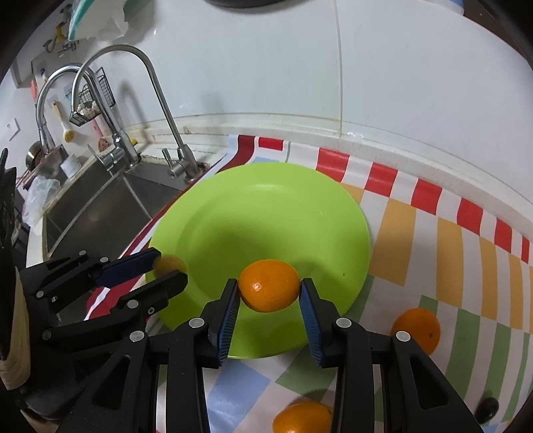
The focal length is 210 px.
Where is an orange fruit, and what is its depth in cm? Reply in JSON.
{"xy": [269, 284], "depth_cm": 10.5}
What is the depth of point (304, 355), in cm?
13.0
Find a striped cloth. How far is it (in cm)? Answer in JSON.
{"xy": [443, 256], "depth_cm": 15.5}
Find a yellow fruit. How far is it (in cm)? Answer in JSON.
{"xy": [165, 263], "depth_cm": 14.2}
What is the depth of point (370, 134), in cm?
21.7
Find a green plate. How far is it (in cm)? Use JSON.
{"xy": [287, 212], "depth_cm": 21.4}
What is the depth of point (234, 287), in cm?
10.9
